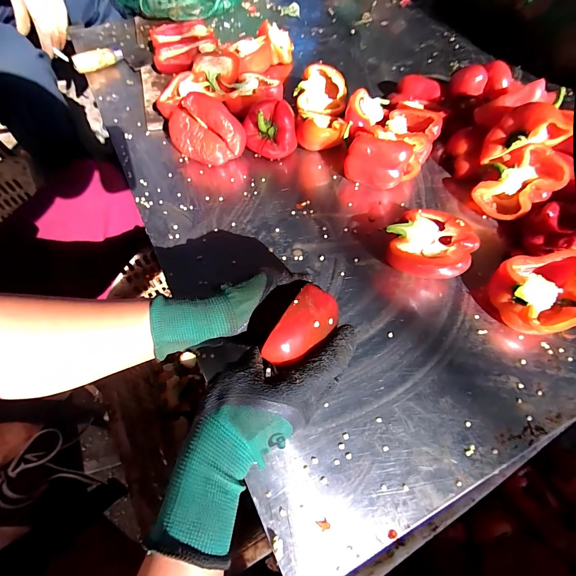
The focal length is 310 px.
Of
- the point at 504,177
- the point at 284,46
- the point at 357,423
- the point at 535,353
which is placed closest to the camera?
the point at 357,423

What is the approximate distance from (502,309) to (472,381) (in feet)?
0.316

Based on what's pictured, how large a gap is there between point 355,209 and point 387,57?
1.506 feet

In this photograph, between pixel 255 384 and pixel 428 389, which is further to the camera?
pixel 428 389

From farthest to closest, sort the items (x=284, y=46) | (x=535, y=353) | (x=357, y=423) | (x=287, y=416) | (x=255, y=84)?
(x=284, y=46), (x=255, y=84), (x=535, y=353), (x=357, y=423), (x=287, y=416)

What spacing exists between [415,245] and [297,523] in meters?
0.328

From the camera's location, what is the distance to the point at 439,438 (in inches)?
12.66

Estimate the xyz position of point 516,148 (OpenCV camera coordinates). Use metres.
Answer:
(0.312, -0.190, 0.460)

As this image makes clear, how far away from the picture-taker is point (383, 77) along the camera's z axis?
0.677 meters

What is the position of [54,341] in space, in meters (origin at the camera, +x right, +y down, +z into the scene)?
(-0.194, 0.044, 0.247)

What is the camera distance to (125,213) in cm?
49.7

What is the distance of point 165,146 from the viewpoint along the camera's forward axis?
1.779 feet

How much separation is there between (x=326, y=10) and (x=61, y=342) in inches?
38.74

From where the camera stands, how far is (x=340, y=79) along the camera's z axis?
57.5 cm

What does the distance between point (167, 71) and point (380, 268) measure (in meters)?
0.566

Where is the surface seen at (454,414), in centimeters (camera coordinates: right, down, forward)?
(17.3, 13.3, 33.5)

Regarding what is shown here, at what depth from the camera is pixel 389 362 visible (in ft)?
1.182

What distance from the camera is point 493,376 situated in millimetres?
357

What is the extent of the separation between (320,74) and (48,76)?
46.9 centimetres

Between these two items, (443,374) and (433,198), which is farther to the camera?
(433,198)

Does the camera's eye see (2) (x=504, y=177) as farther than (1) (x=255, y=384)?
Yes

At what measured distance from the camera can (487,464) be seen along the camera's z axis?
1.025ft

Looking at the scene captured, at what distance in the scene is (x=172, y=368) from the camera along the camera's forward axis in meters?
0.644
